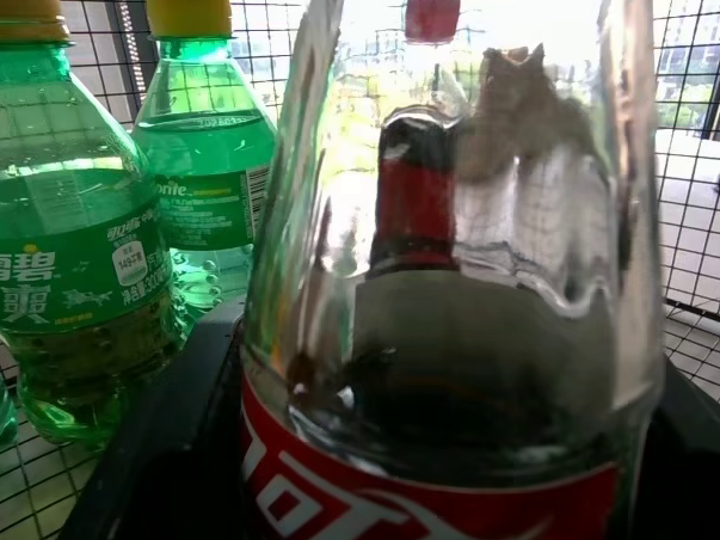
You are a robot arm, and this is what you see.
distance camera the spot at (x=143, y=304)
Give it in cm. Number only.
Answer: 16.3
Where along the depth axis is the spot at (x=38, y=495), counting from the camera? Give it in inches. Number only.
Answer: 6.6
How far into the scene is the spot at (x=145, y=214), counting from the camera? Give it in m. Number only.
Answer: 0.159
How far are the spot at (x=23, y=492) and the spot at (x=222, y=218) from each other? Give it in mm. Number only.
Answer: 122
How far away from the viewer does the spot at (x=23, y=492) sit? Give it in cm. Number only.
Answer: 16.8
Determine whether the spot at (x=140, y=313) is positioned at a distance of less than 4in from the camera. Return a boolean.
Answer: False
